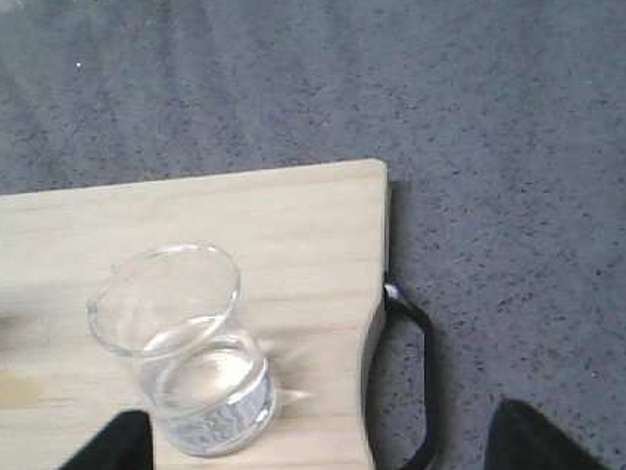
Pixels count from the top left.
Who's farther from the camera here, the black handle near (432, 391) or the point at (103, 87)?
A: the black handle near (432, 391) B: the point at (103, 87)
B: the point at (103, 87)
Can you tell how far the point at (619, 435) is from the camera?
A: 0.246 m B: 0.121 m
A: 0.246 m
What's the camera's distance to the point at (436, 349)?
A: 0.433 m B: 0.648 m C: 0.290 m D: 0.194 m
C: 0.290 m
the camera and the point at (436, 308) more than 0.5 m apart?
A: No B: Yes
A: No
What's the camera's distance to the point at (86, 56)?
A: 0.588 m B: 0.201 m C: 0.344 m D: 0.118 m
A: 0.588 m
